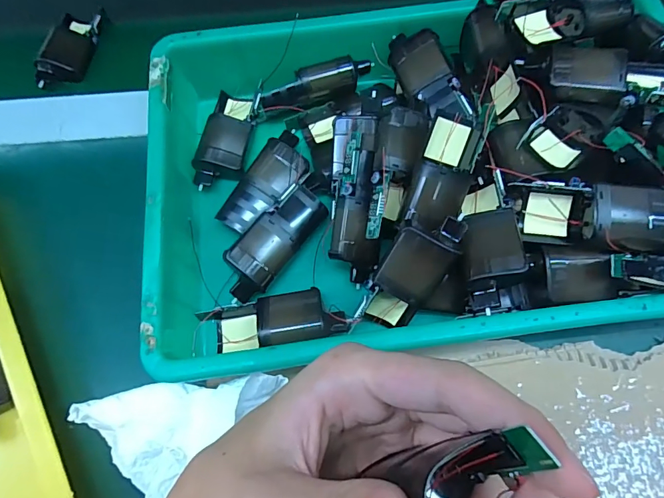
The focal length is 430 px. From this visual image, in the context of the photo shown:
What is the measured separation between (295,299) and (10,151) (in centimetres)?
28.5

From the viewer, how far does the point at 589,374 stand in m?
0.274

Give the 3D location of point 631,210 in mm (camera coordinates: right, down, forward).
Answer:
(166, -21, 236)

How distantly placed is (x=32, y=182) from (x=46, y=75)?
108 millimetres

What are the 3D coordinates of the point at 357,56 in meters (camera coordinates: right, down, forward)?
(0.019, -0.150, 0.332)

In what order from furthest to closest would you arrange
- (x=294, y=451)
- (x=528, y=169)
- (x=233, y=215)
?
(x=233, y=215)
(x=528, y=169)
(x=294, y=451)

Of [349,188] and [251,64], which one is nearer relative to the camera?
[349,188]

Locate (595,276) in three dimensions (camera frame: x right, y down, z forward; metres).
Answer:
(0.155, 0.017, 0.252)

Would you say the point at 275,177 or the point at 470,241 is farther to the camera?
the point at 275,177

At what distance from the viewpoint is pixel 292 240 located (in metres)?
0.297

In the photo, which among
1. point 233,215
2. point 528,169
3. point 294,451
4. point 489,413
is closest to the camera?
point 489,413

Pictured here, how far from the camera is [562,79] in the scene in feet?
0.855

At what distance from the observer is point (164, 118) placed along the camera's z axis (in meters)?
0.291

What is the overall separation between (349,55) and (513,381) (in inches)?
10.30

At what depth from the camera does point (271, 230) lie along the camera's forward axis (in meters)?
0.292

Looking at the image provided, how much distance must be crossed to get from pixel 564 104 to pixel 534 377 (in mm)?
174

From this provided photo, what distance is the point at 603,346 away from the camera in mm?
285

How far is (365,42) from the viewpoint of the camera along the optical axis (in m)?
0.328

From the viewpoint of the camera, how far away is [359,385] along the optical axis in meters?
0.150

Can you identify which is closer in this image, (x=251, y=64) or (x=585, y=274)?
(x=585, y=274)

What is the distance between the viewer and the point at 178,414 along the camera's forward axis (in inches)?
10.54

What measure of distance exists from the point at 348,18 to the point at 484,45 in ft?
0.337

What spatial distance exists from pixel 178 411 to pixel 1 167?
10.42 inches
